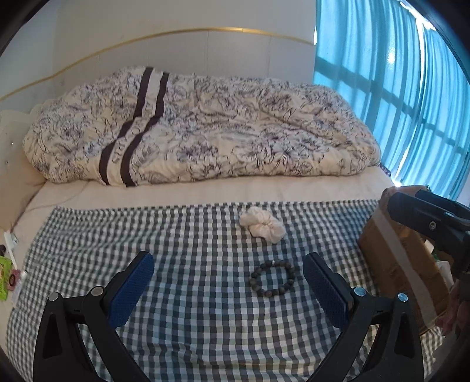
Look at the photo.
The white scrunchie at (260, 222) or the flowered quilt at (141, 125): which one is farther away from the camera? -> the flowered quilt
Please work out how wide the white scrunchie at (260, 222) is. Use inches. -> 2 inches
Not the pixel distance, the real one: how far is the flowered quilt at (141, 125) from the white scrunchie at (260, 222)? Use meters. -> 0.57 meters
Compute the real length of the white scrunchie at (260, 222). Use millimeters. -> 84 millimeters
